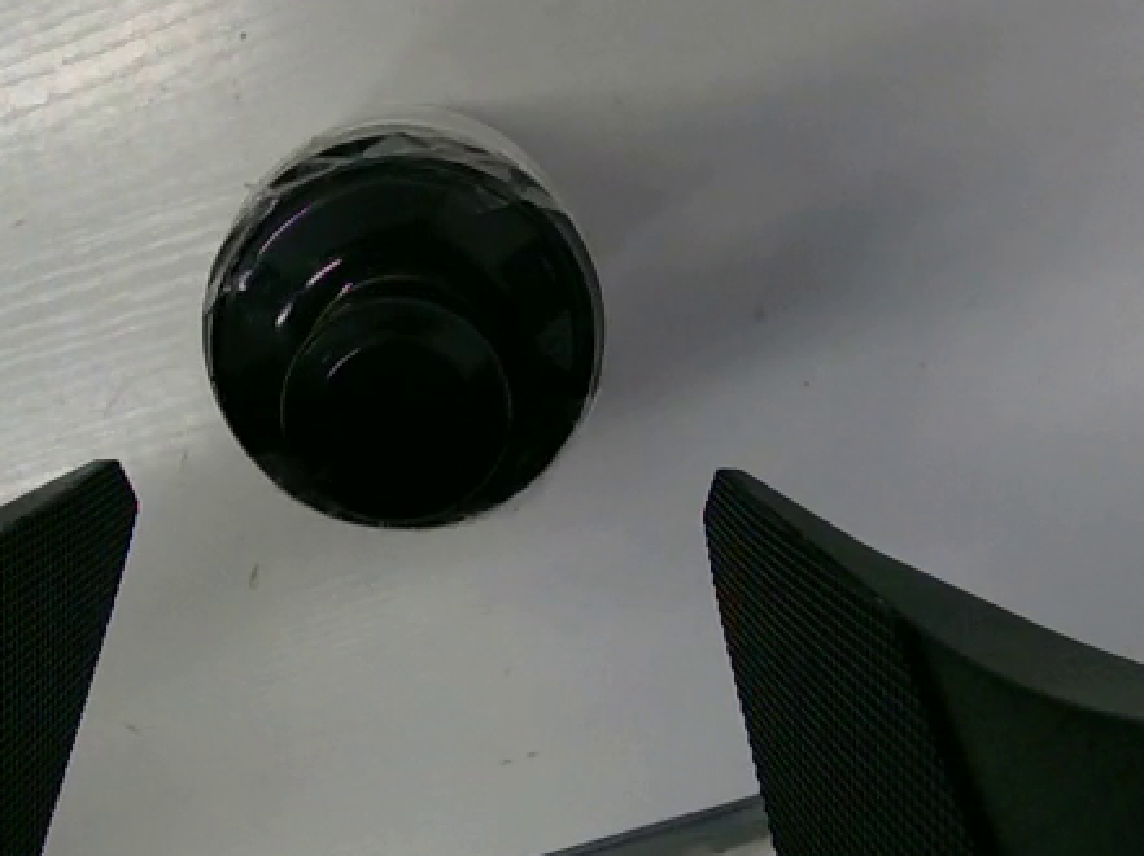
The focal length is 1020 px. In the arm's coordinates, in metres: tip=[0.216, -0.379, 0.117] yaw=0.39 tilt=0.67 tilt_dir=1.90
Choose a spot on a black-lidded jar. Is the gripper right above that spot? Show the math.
Black-lidded jar: pixel (408, 328)
Where the gripper would land: (412, 482)
Offset right in the image ≈ -0.001 m
Offset up in the image ≈ 0.027 m
Image right, in the arm's axes = (cos(yaw), sin(yaw)) = (cos(0.39), sin(0.39)) = (0.925, 0.380)
Image up, in the arm's axes = (-sin(yaw), cos(yaw)) = (-0.380, 0.925)
Move = offset right × image right + offset up × image up = -0.001 × (0.925, 0.380) + 0.027 × (-0.380, 0.925) = (-0.011, 0.025) m
Target = tip + move = (0.216, -0.379) + (-0.011, 0.025) = (0.205, -0.354) m
Length of the move = √((-0.011)² + 0.025²) = 0.027 m
Lined up (within 0.02 m)? 0.027 ≥ 0.02, so no
